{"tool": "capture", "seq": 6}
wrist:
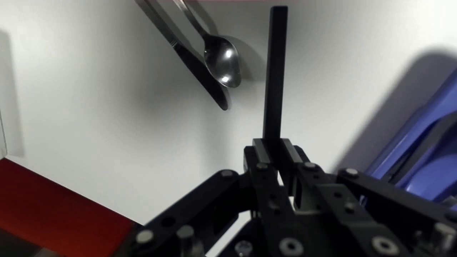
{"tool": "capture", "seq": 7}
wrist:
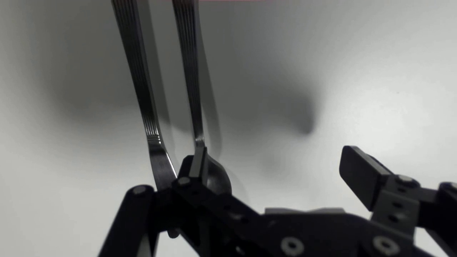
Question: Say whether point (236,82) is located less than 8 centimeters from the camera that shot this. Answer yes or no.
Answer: No

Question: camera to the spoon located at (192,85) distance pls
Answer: Maybe 17.5 centimeters.

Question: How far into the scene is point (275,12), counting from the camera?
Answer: Depth: 15.7 centimeters.

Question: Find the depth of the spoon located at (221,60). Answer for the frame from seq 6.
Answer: Roughly 26.9 centimeters from the viewpoint.

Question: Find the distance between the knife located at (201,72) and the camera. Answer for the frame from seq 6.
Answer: The depth is 29.6 centimeters.

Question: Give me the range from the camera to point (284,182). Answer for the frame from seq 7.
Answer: Its depth is about 20.2 centimeters.

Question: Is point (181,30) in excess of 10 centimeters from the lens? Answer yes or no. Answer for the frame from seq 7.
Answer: Yes

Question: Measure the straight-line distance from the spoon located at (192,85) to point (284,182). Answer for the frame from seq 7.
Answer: Just about 10.8 centimeters.

